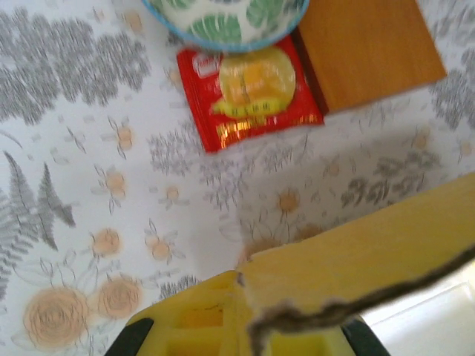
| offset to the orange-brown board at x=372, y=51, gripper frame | 4.3 inches to the right, 2.5 inches up, 7.7 inches forward |
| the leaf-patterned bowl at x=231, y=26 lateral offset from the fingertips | 0.4 inches to the left |
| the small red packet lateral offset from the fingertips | 0.3 inches to the right |
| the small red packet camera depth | 8.8 inches |
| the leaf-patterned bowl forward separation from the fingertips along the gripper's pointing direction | 7.6 inches |
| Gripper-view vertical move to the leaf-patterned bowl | Up |
